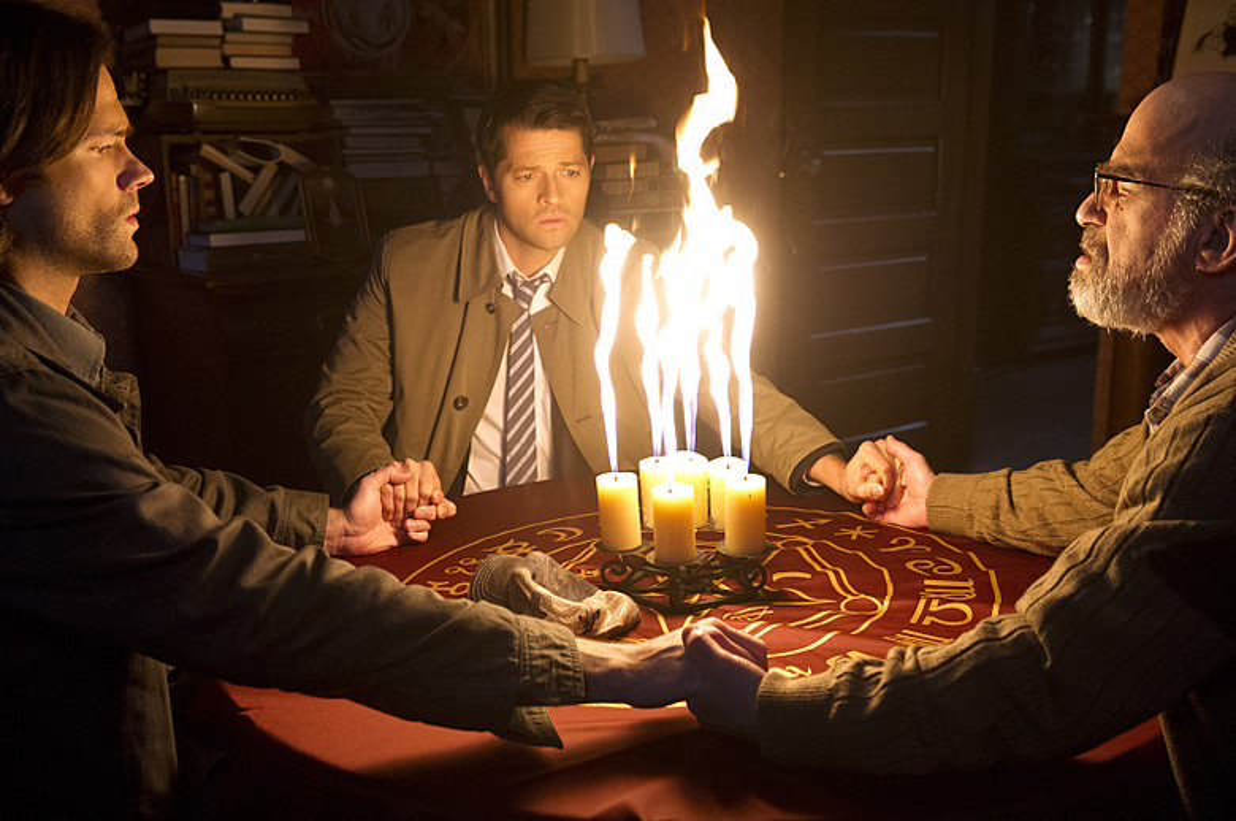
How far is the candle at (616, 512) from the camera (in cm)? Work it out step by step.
Edge pixels: (615, 472), (622, 553)
Actual span: about 9.6 cm
Span in the image = sqrt((622 - 615)^2 + (553 - 472)^2) = 81 px
Focal length: about 1370 px
Distance from the camera = focal length * actual span / span in the image = 1370 * 9.6 / 81 = 162.4 cm
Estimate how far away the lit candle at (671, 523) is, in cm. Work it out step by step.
Edge pixels: (672, 481), (675, 565)
Actual span: about 9.4 cm
Span in the image = sqrt((675 - 672)^2 + (565 - 481)^2) = 84 px
Distance from the camera = focal length * actual span / span in the image = 1370 * 9.4 / 84 = 153.3 cm
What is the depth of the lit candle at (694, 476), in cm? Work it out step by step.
Edge pixels: (697, 452), (697, 527)
Actual span: about 9.2 cm
Span in the image = 527 - 452 = 75 px
Distance from the camera = focal length * actual span / span in the image = 1370 * 9.2 / 75 = 168.1 cm
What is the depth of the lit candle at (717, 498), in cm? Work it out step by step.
Edge pixels: (741, 459), (713, 527)
Actual span: about 9.0 cm
Span in the image = sqrt((741 - 713)^2 + (527 - 459)^2) = 74 px
Distance from the camera = focal length * actual span / span in the image = 1370 * 9.0 / 74 = 166.6 cm
